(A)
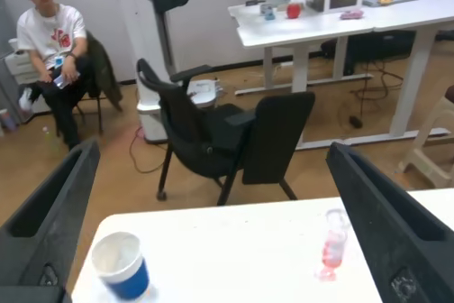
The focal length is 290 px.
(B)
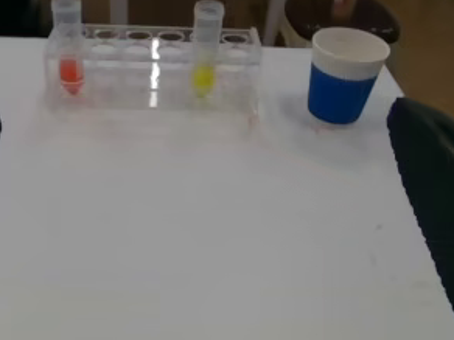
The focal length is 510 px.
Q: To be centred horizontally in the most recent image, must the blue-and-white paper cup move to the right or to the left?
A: left
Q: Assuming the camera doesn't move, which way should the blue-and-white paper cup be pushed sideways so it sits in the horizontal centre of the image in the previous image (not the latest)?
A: right
